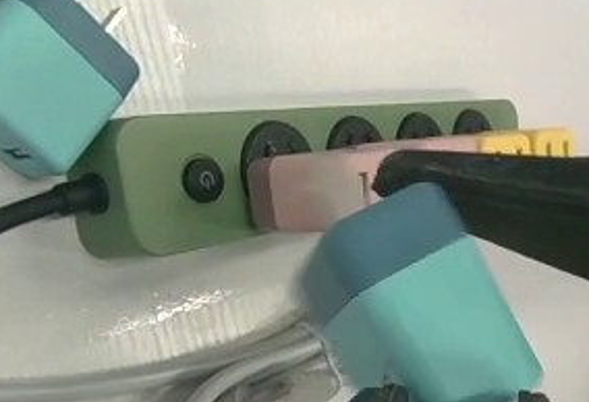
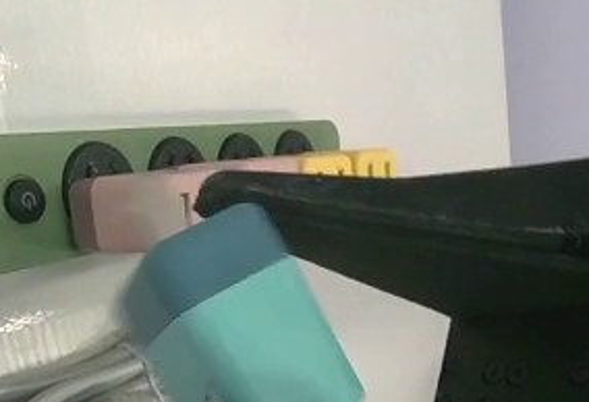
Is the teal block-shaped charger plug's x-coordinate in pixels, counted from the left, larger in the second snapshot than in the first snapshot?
No
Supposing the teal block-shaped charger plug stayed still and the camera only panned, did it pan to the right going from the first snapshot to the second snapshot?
Yes
